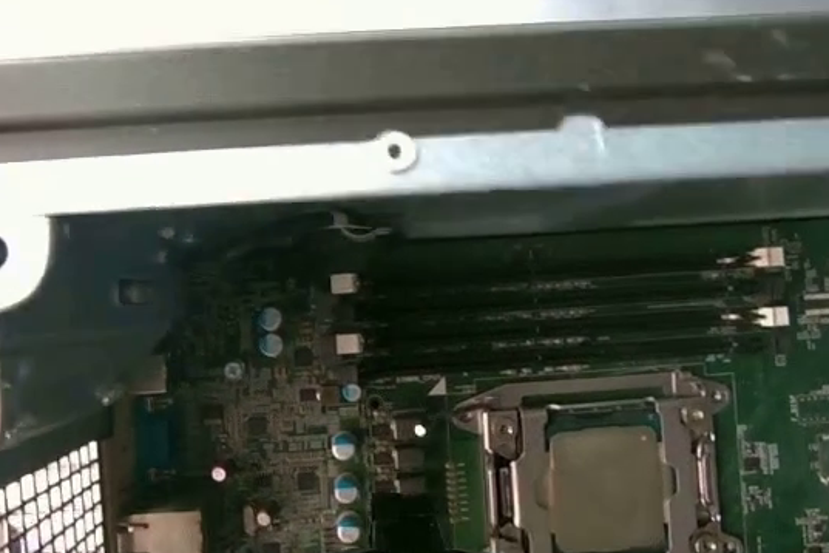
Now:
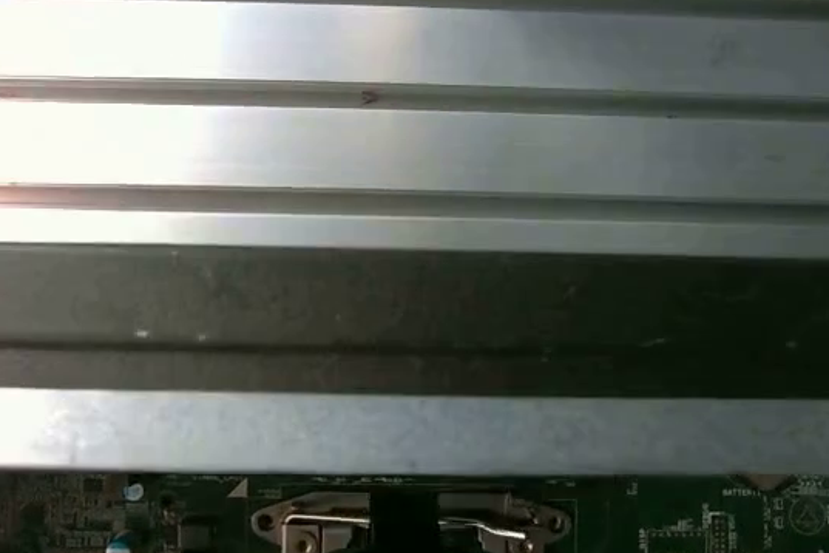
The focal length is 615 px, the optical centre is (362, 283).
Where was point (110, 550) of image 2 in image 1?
[335, 446]
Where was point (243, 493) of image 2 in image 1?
[442, 391]
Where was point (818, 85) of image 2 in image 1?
out of view
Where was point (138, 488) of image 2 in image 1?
[356, 389]
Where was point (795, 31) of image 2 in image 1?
out of view
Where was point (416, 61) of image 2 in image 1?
[545, 0]
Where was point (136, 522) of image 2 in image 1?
[350, 424]
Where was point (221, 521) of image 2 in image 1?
[426, 416]
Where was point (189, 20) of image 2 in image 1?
out of view
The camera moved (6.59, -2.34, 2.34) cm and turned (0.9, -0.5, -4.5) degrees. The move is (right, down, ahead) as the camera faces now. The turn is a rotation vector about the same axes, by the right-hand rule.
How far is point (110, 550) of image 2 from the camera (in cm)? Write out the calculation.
Same point in image 1: (335, 446)
Lens distortion: small
With the camera's turn undone = (335, 446) rotated by (-0.9, 0.5, 4.5) degrees = (327, 454)
Parallax in x = 327 - 110 = 217 px
Pixels from centre = 327 - 362 = -35 px
Depth = (focal length · move right - pixels from centre · move ahead) / parallax = (615 · 6.59 - (-35) · 2.34) / 217 = (4052.85 - (-81.9)) / 217 = 4134.75 / 217 = 19.1 cm
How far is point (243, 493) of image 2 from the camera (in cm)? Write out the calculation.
Same point in image 1: (442, 391)
Lens distortion: small
With the camera's turn undone = (442, 391) rotated by (-0.9, 0.5, 4.5) degrees = (439, 407)
Parallax in x = 439 - 243 = 196 px
Pixels from centre = 439 - 362 = 77 px
Depth = (focal length · move right - pixels from centre · move ahead) / parallax = (615 · 6.59 - 77 · 2.34) / 196 = (4052.85 - 180.18) / 196 = 3872.67 / 196 = 19.8 cm
